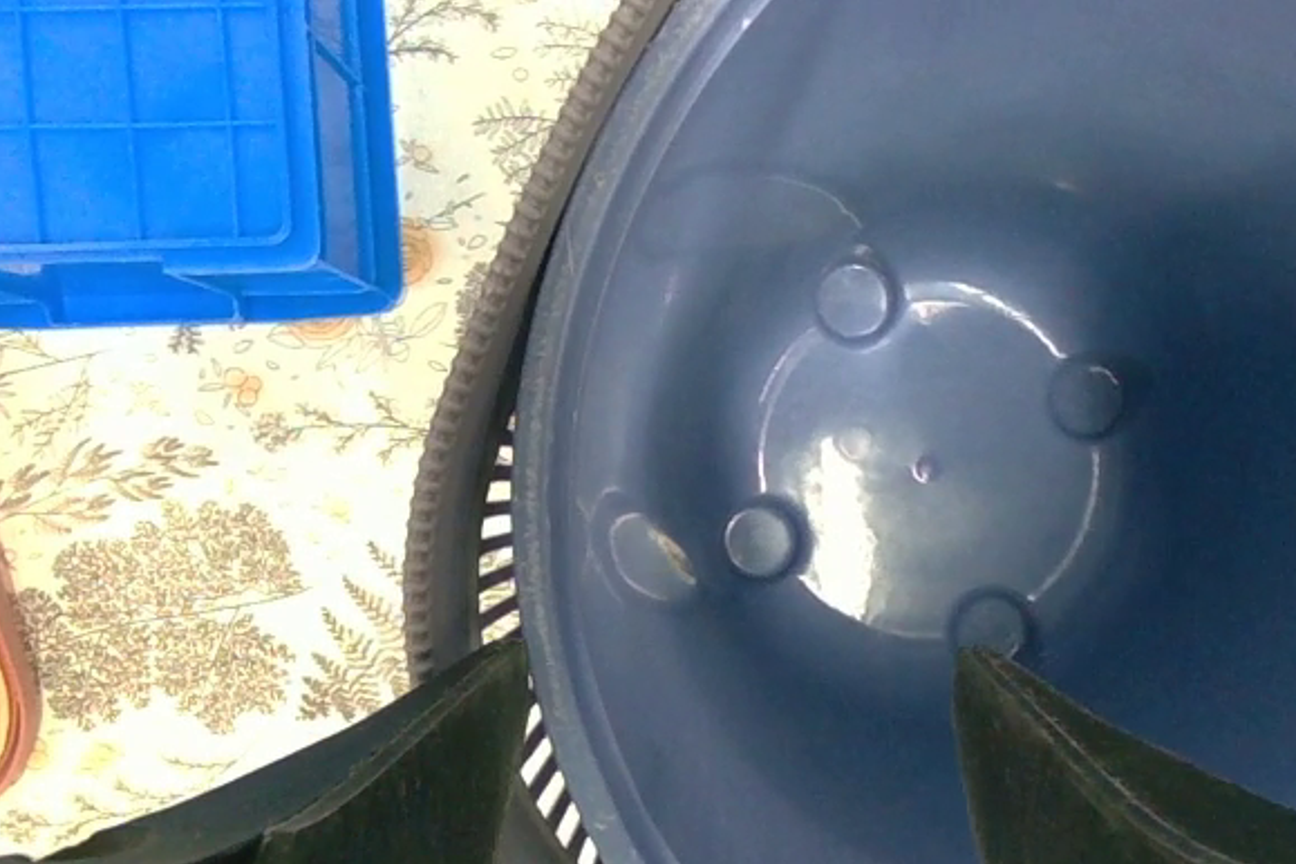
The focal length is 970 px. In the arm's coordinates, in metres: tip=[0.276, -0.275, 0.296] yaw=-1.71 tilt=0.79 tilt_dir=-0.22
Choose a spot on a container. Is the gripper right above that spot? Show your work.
Container: pixel (97, 157)
Spot straight below the gripper: (703, 530)
Offset right in the picture ≈ -0.212 m
Offset up in the picture ≈ 0.137 m
Picture right, in the arm's axes = (cos(yaw), sin(yaw)) = (cos(-1.71), sin(-1.71)) = (-0.139, -0.990)
Picture up, in the arm's axes = (-sin(yaw), cos(yaw)) = (0.990, -0.139)
Move = offset right × picture right + offset up × picture up = -0.212 × (-0.139, -0.990) + 0.137 × (0.990, -0.139) = (0.165, 0.191) m
Goal = tip + move = (0.276, -0.275) + (0.165, 0.191) = (0.441, -0.084) m
Length of the move = √(0.165² + 0.191²) = 0.252 m
Lined up (within 0.02 m)? 0.252 ≥ 0.02, so no
